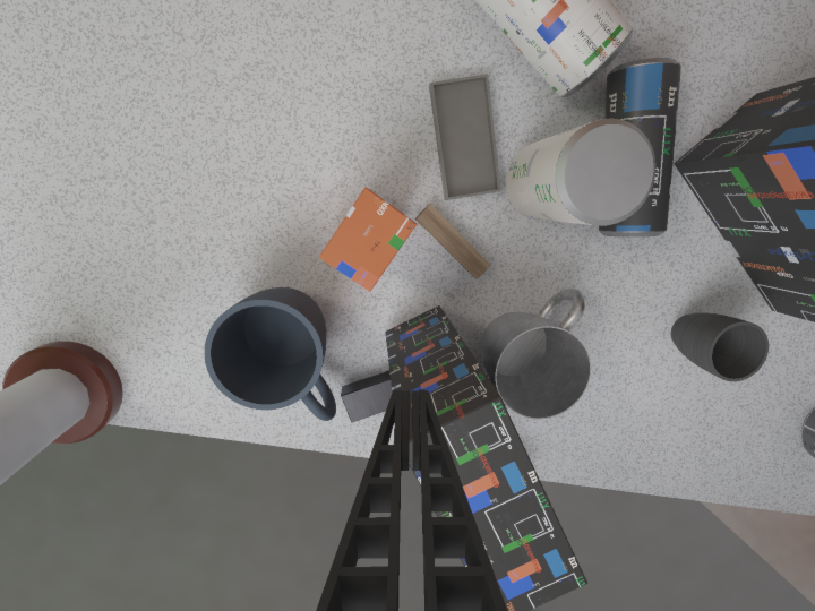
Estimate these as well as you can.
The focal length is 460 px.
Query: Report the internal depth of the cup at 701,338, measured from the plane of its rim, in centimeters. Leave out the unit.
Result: 6.0
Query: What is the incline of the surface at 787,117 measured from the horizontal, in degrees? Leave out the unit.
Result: 90
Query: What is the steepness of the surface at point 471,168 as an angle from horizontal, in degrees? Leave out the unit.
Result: 0
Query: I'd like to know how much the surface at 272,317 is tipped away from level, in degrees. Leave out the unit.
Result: 0
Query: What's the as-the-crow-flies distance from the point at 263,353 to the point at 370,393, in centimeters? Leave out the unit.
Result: 10.3
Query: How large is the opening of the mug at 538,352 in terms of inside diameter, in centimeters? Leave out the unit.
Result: 7.5
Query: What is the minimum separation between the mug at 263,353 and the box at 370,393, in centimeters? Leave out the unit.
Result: 0.8
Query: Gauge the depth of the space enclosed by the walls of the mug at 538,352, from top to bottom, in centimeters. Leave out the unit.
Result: 7.6
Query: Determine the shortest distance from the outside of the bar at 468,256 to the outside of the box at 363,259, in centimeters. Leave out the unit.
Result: 0.9
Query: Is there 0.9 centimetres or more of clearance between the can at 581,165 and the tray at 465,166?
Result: no
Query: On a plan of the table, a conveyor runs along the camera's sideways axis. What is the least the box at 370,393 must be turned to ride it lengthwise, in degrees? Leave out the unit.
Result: 18
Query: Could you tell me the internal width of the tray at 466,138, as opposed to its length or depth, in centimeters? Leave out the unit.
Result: 4.3
